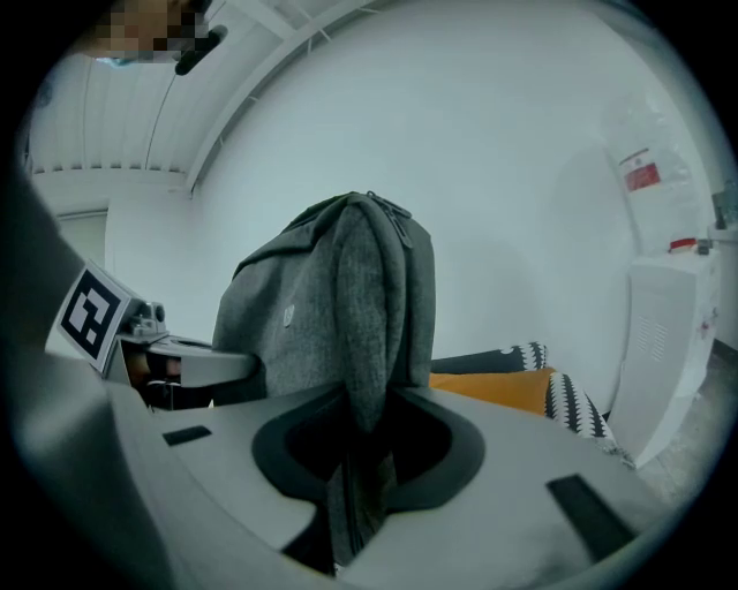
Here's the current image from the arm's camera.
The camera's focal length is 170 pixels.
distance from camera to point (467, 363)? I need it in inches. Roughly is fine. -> 21 inches
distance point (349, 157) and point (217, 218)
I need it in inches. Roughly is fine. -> 56 inches
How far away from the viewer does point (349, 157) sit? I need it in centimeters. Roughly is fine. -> 62 centimeters
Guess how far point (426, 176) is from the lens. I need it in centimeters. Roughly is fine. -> 53 centimeters
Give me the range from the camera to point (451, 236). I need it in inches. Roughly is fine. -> 21 inches
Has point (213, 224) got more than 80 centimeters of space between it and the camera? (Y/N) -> Y
